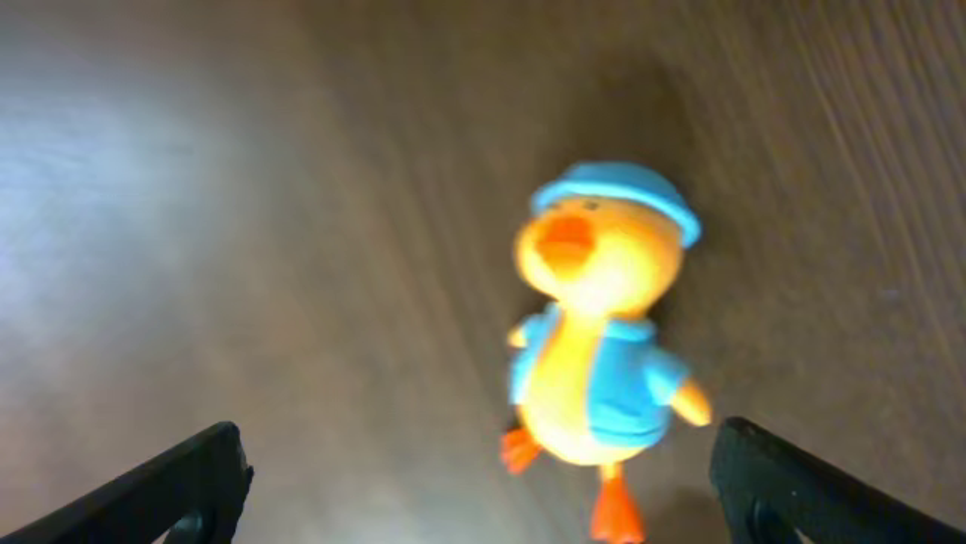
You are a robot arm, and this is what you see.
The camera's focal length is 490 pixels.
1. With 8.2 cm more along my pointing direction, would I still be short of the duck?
No.
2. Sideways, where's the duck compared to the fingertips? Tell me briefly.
Approximately 3.6 cm right.
